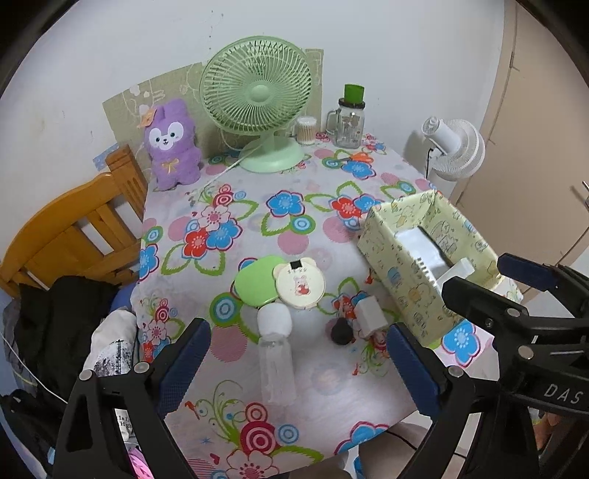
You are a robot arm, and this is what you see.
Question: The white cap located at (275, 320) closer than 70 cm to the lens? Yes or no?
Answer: yes

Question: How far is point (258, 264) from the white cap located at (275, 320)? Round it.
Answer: about 10 cm

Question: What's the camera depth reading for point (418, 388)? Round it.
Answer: about 7 cm

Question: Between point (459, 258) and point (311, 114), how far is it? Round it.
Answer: about 58 cm

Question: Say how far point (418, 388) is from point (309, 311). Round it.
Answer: about 25 cm

